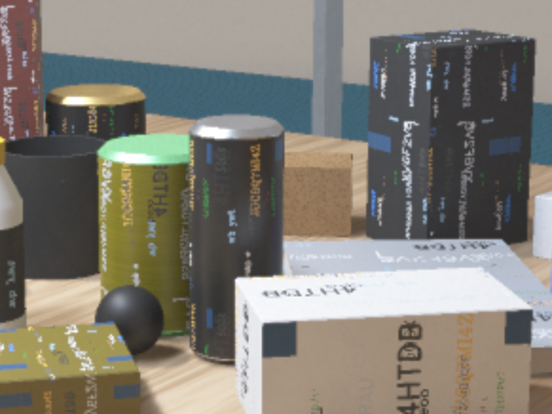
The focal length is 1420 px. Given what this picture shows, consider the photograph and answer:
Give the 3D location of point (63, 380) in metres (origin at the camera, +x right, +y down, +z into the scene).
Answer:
(-0.104, 0.085, 0.691)

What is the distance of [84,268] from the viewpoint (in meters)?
0.959

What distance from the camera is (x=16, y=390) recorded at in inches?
27.00

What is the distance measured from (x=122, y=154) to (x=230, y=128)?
8.4cm

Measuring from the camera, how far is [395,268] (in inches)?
36.69

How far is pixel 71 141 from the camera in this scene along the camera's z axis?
1006 mm

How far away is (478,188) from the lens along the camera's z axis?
1.027 metres

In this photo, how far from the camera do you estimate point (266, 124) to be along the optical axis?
78.1 centimetres

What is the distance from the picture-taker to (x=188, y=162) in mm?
790

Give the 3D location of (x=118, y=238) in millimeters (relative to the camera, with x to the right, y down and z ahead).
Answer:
(-92, 18, 832)

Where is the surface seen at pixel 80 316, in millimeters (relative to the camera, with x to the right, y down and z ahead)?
(-121, 68, 879)

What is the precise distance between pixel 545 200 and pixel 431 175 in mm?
81

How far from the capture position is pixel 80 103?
3.314 ft

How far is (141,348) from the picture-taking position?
79.9 cm
